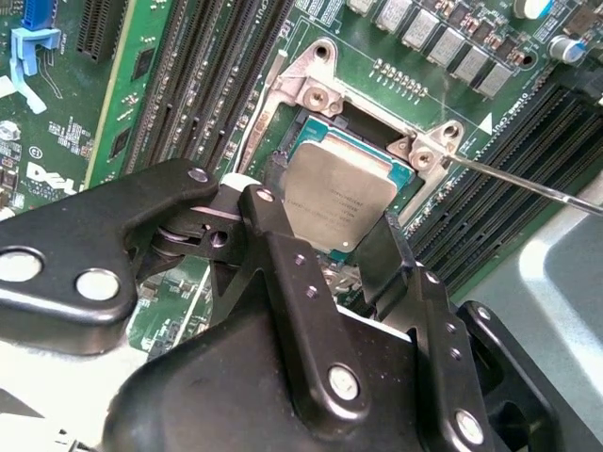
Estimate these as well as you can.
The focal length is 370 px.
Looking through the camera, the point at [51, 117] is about 6 inches away.
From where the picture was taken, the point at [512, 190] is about 6 inches away.
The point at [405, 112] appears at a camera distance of 5 inches.
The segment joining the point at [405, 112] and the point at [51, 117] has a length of 5 inches.
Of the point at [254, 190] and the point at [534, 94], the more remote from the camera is the point at [534, 94].
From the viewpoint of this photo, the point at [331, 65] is 5 inches away.
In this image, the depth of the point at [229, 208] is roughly 4 inches.
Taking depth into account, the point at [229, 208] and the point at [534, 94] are 4 inches apart.
